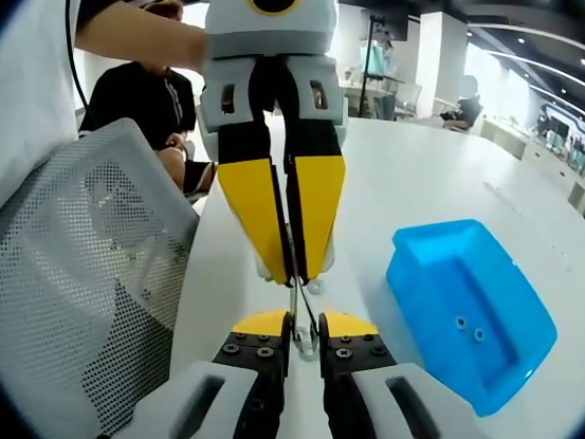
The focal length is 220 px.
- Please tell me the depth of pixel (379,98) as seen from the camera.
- Pixel (379,98) sits about 193.5 cm away.
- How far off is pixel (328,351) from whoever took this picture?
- It's about 7.4 cm away.
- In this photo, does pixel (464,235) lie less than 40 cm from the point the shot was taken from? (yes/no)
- yes
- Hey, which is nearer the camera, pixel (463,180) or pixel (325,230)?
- Pixel (325,230) is nearer.
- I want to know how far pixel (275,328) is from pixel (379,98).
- Straight line: 241.8 cm.
